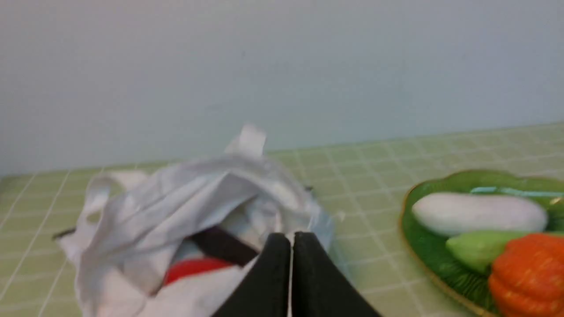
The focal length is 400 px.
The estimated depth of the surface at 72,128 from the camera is 50.7 centimetres.
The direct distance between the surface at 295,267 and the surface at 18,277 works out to 35.9 centimetres.
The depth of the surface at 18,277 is 35.7 centimetres.
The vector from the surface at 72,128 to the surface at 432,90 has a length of 49.2 centimetres.
